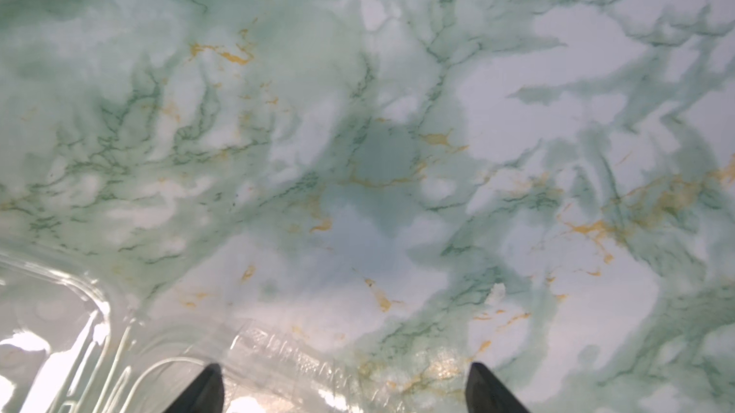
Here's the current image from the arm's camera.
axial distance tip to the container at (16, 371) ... 34 mm
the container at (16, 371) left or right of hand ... left
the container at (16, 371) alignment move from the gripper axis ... left: 144 mm; down: 42 mm
